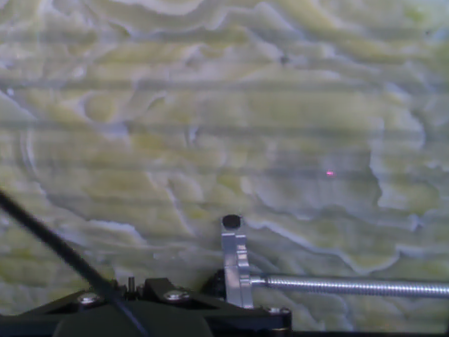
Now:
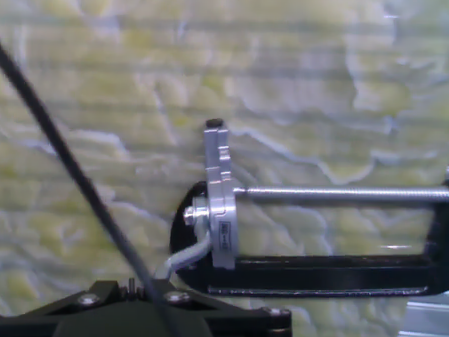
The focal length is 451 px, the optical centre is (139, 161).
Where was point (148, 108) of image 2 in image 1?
[162, 202]
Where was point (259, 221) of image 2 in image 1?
[279, 301]
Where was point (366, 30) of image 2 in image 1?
[393, 136]
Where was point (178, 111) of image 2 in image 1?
[194, 206]
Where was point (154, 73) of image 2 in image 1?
[167, 172]
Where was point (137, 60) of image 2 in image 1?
[148, 161]
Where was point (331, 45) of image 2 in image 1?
[355, 150]
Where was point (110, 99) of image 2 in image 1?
[123, 194]
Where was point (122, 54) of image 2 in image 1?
[132, 155]
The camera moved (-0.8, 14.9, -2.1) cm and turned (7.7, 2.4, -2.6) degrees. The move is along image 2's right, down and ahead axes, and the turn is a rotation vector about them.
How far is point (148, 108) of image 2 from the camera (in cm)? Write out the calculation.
In image 1: (162, 202)
Lens distortion: small
Corrected for the turn = (162, 202) rotated by (-7.7, -2.4, 2.6) degrees = (140, 265)
Shift in y = 265 - 108 = 157 px
Pixels from centre = 265 - 161 = 104 px
Depth = (focal length × move down - pixels from centre × move ahead) / shift = (451 × 14.9 - 104 × (-2.1)) / 157 = (6719.9 - (-218.4)) / 157 = 6938.3 / 157 = 44.2 cm
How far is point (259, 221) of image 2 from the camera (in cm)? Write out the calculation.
In image 1: (279, 301)
Lens distortion: small
Corrected for the turn = (279, 301) rotated by (-7.7, -2.4, 2.6) degrees = (257, 375)
Shift in y = 375 - 221 = 154 px
Pixels from centre = 375 - 161 = 214 px
Depth = (focal length × move down - pixels from centre × move ahead) / shift = (451 × 14.9 - 214 × (-2.1)) / 154 = (6719.9 - (-449.4)) / 154 = 7169.3 / 154 = 46.6 cm
